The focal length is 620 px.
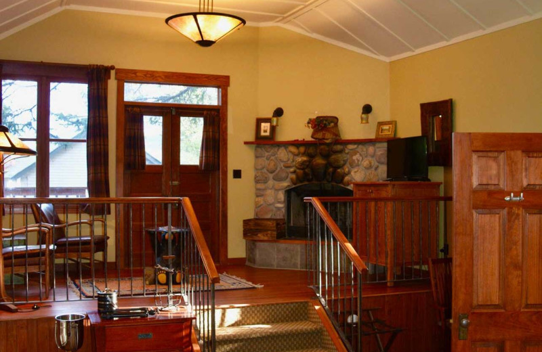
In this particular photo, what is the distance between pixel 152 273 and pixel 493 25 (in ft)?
14.7

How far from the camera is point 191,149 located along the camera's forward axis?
27.0 ft

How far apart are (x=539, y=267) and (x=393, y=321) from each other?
8.23 ft

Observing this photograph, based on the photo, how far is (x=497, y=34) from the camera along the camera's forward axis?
21.1 feet

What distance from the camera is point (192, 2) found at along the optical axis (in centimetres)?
740

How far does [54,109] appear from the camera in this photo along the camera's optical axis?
7621 millimetres

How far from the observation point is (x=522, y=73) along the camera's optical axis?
6160mm

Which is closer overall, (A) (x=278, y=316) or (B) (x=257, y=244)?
(A) (x=278, y=316)

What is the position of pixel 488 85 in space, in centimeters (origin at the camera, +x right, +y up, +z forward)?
(228, 95, 655)

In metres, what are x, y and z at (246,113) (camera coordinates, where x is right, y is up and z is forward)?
(-0.33, 0.85, 8.44)

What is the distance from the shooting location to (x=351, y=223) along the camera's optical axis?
832cm

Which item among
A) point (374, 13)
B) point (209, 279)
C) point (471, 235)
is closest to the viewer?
point (471, 235)

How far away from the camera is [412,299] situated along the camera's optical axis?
623 cm

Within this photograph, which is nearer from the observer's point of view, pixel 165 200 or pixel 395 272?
pixel 165 200

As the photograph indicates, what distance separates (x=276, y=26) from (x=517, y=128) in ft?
11.7

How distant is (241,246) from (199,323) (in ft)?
11.2

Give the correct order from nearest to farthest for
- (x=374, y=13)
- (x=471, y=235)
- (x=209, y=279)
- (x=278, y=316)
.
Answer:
(x=471, y=235), (x=209, y=279), (x=278, y=316), (x=374, y=13)

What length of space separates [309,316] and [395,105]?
129 inches

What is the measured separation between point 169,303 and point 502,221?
8.97 feet

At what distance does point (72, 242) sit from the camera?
6898mm

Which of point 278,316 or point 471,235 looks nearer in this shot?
point 471,235

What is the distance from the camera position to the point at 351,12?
23.8ft

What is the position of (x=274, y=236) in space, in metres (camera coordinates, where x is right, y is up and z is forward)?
(0.04, -0.78, 8.05)
